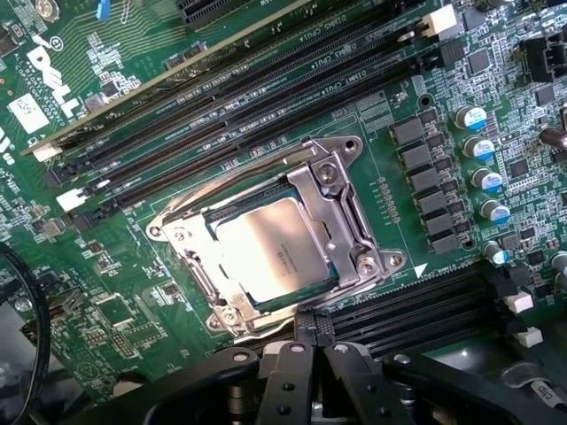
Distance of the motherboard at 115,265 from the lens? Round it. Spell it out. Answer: Seventeen centimetres.
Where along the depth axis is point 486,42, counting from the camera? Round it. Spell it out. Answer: Twelve centimetres.
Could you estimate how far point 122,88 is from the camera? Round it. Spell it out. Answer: Fourteen centimetres.
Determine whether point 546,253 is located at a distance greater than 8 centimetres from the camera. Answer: Yep.
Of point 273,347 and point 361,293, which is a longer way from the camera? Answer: Point 361,293.
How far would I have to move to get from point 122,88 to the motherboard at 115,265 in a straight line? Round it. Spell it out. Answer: Eight centimetres.
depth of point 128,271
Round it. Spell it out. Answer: Seventeen centimetres.
